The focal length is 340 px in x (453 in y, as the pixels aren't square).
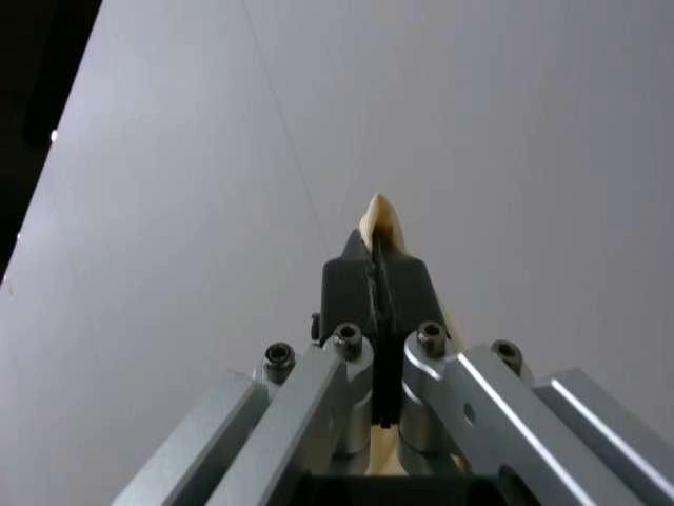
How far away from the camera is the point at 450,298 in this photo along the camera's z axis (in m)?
0.498

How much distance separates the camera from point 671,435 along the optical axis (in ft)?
1.230

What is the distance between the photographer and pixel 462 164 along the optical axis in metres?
0.465

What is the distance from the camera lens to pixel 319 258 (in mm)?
627
